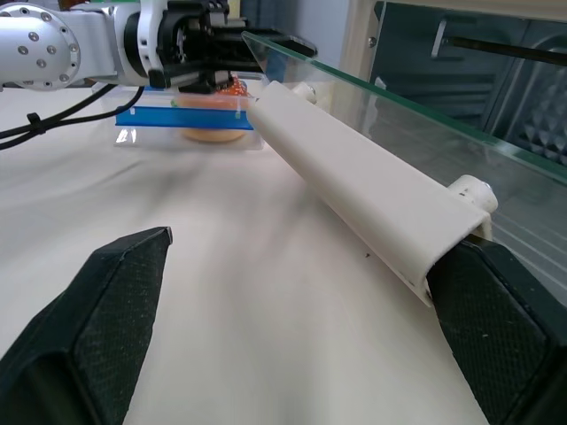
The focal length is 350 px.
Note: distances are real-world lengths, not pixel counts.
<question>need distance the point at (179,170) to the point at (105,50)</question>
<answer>13.7 cm</answer>
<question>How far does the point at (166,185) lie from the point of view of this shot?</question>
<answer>34.2 cm</answer>
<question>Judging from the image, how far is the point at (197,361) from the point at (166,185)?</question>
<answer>19.9 cm</answer>
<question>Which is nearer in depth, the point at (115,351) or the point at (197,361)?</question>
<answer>The point at (115,351)</answer>
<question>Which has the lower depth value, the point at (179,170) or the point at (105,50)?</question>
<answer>The point at (105,50)</answer>
